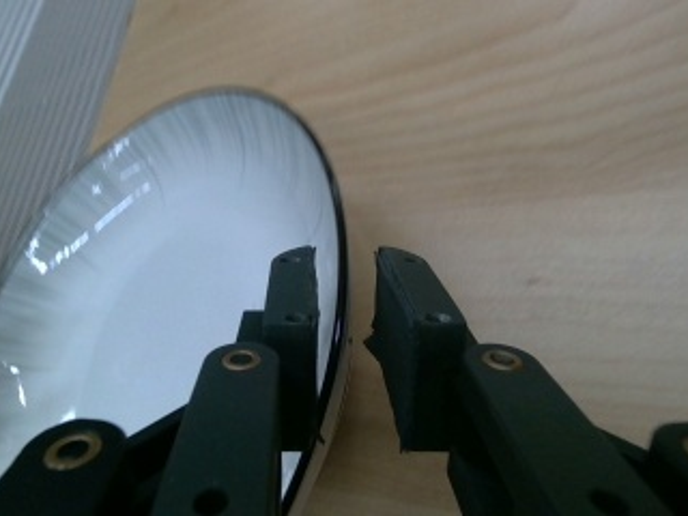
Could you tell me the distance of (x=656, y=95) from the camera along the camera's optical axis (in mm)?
149

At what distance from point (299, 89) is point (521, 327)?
0.146 m

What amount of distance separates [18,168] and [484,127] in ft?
1.053

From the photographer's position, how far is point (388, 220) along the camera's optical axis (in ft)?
0.567

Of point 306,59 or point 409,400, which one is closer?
point 409,400

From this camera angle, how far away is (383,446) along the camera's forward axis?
0.474 ft

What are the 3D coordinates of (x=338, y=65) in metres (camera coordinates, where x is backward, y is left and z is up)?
(-0.213, 0.003, 0.088)

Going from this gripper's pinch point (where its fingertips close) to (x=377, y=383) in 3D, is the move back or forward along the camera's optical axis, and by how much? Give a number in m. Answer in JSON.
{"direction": "forward", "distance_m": 0.040}

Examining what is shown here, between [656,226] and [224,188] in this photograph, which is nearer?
[656,226]

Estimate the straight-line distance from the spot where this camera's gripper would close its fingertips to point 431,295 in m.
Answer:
0.034

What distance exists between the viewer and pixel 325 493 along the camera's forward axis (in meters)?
0.147

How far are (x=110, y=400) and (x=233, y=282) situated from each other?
7.2 cm

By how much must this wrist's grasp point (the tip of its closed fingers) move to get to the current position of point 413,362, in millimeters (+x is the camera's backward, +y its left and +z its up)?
(38, -11, -10)

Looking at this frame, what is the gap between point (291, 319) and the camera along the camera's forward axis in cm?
7.6

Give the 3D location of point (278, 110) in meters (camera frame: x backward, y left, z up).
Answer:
(-0.147, 0.021, 0.047)

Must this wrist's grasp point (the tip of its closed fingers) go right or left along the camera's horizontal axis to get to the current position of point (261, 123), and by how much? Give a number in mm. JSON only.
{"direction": "left", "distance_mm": 28}

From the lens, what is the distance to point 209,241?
17.8 cm

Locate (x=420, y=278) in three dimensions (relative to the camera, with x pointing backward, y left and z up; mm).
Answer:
(-89, -14, -4)

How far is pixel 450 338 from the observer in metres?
0.074

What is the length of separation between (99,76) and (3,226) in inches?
4.82

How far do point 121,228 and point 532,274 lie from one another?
0.529 feet

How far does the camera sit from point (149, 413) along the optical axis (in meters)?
0.173

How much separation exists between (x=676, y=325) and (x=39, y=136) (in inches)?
14.86

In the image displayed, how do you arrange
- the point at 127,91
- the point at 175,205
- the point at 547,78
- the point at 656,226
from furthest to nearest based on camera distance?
the point at 127,91 > the point at 175,205 > the point at 547,78 > the point at 656,226

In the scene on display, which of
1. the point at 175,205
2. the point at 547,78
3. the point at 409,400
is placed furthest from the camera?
the point at 175,205

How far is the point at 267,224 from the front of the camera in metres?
0.163

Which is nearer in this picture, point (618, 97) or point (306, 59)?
point (618, 97)
